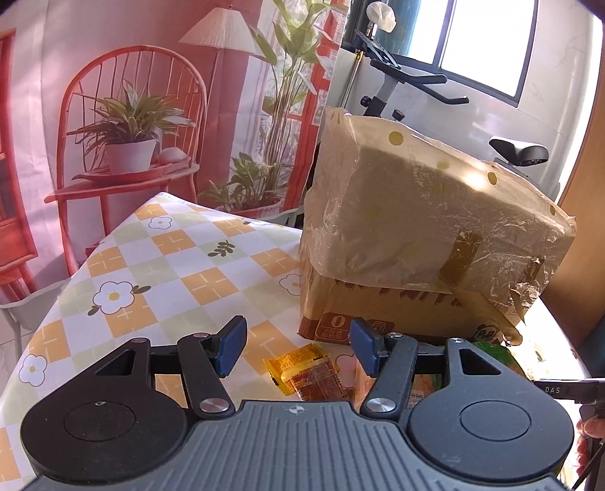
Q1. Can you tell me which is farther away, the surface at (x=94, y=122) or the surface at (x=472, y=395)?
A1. The surface at (x=94, y=122) is further away.

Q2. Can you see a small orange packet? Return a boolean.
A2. True

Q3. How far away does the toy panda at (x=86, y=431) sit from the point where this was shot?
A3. The camera can't see the toy panda from here.

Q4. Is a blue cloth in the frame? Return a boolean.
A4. False

